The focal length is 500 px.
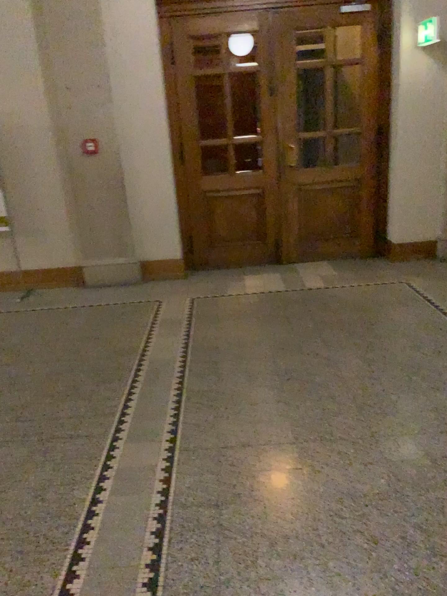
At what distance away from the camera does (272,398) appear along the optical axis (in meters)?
2.98

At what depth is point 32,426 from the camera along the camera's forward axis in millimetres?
2871

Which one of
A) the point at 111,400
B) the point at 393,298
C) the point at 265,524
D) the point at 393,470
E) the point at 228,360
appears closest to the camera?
the point at 265,524

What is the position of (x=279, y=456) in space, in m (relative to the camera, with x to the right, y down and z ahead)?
(0.28, 0.81, 2.44)

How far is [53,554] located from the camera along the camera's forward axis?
6.44 feet

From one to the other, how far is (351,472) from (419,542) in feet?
1.45

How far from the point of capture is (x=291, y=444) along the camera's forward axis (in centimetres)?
253

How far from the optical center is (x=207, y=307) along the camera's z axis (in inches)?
181

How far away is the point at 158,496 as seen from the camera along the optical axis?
223 cm

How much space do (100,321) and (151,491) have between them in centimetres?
239

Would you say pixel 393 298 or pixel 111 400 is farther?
pixel 393 298

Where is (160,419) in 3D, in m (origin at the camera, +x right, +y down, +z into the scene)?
(-0.35, 0.73, 2.84)

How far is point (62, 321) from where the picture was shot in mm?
4512

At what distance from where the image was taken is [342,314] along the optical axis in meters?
4.17

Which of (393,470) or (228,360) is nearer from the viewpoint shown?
(393,470)

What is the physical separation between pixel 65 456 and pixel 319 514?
132 centimetres

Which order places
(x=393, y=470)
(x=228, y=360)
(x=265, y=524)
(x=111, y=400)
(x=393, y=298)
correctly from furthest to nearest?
(x=393, y=298) → (x=228, y=360) → (x=111, y=400) → (x=393, y=470) → (x=265, y=524)

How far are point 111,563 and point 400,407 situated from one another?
1716 millimetres

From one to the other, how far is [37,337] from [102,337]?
0.59m

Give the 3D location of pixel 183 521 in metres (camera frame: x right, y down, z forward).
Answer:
(-0.16, 0.96, 2.07)

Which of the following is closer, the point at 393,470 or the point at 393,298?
the point at 393,470

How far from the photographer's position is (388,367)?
3.24 meters

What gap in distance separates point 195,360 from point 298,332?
2.87 feet
